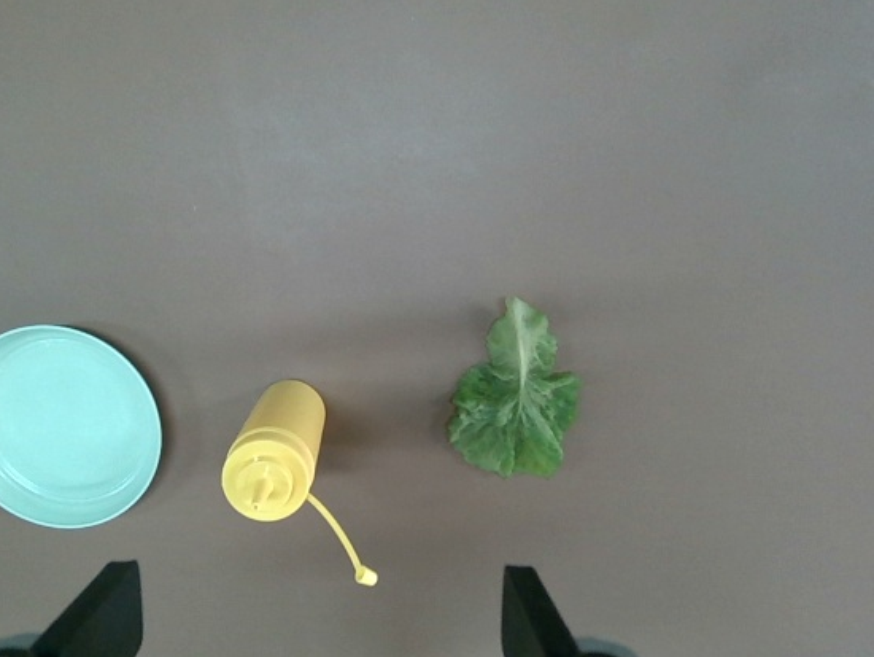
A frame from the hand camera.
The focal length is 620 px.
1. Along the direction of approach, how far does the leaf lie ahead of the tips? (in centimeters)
39.8 centimetres
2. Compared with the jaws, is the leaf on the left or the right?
right
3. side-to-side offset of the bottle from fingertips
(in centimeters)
5.5 centimetres to the left
